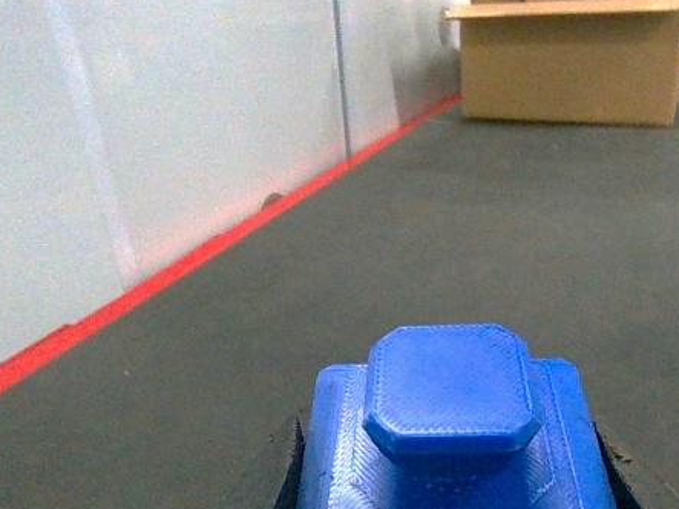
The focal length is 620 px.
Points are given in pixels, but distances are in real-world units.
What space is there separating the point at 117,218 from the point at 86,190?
52 mm

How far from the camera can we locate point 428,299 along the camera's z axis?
2.209 feet

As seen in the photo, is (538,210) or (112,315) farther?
(538,210)

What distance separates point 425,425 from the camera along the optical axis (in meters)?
0.067

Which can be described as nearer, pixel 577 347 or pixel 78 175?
pixel 577 347

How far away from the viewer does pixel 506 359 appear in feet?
0.240

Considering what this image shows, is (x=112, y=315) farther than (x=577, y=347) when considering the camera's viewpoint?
Yes

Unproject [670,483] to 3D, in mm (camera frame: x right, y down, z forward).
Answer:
(226, 157, 395)

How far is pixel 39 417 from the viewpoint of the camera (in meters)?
0.542

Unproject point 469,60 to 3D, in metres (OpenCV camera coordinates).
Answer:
(0.293, -0.438, 1.413)

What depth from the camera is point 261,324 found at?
2.156 feet

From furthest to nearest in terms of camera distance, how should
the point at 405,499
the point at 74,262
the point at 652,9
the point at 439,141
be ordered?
the point at 439,141
the point at 652,9
the point at 74,262
the point at 405,499

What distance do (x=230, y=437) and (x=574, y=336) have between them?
0.330 m

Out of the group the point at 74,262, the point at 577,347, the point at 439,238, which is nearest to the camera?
the point at 577,347

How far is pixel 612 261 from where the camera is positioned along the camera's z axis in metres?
0.717

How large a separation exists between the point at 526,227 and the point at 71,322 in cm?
58.3

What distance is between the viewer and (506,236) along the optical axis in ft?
2.675

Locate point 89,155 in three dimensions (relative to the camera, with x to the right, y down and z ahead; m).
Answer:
(-0.281, -0.110, 0.728)

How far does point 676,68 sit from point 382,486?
4.574 ft

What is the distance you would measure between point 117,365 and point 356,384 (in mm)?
569

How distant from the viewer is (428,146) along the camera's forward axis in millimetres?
1270

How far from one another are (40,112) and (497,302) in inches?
20.45

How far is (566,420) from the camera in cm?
8.2
